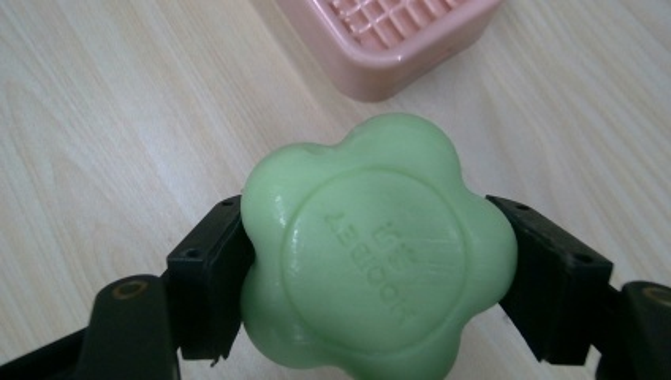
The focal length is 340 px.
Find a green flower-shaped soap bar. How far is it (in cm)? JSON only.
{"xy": [385, 247], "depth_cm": 6.7}
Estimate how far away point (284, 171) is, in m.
0.071
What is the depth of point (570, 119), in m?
0.164
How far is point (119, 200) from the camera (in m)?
0.157
